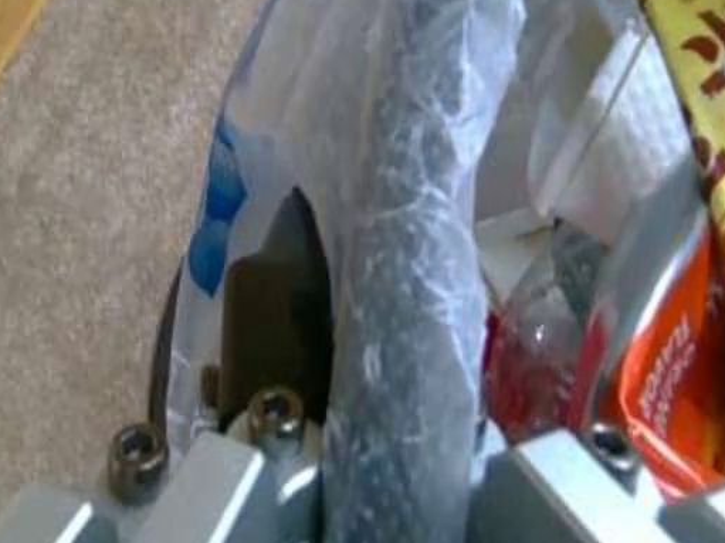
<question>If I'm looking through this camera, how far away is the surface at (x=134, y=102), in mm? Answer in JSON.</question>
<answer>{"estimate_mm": 444}</answer>
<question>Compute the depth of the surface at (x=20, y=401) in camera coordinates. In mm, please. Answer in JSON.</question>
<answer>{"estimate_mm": 384}</answer>
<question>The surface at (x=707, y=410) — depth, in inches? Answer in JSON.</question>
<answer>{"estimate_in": 4.7}</answer>
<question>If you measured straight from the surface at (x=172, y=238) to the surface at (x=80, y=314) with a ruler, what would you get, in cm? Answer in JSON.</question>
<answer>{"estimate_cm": 6.6}</answer>
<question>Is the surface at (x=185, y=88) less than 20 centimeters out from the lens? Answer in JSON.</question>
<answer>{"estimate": false}</answer>
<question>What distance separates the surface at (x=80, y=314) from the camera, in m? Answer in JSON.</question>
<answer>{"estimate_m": 0.404}</answer>
